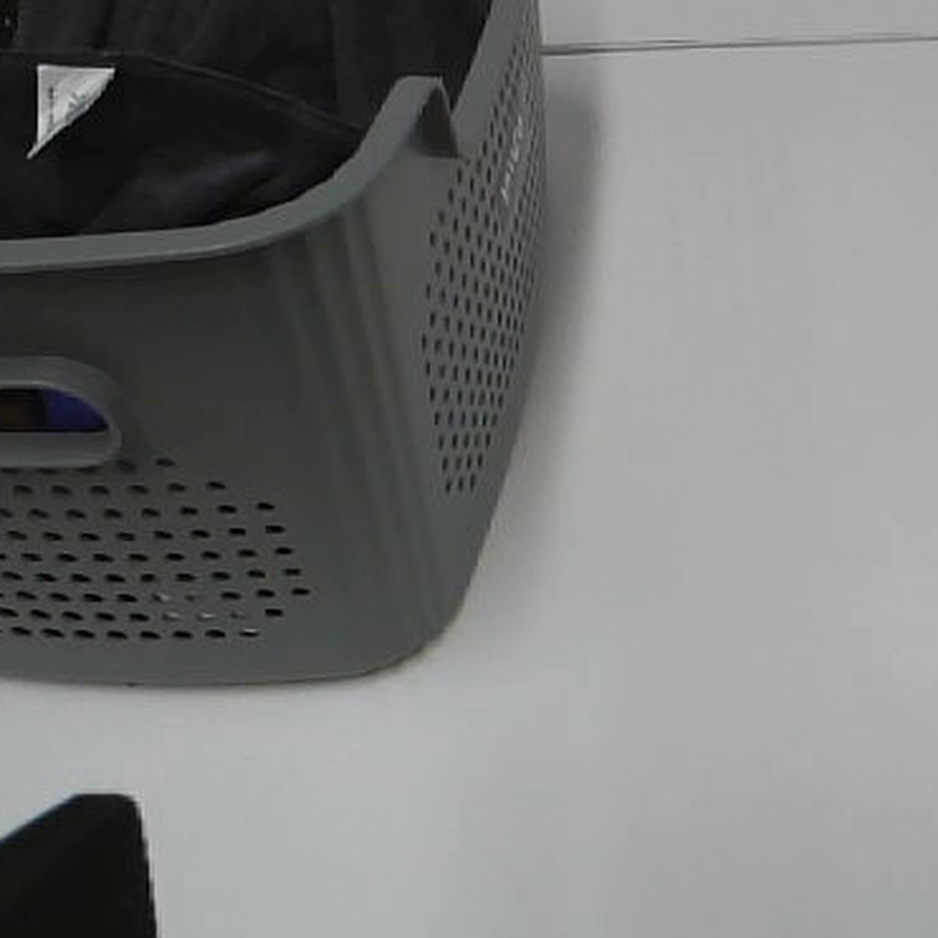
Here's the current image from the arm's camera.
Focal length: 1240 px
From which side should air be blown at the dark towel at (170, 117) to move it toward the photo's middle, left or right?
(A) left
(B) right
A
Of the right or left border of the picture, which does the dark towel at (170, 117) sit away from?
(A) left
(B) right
B
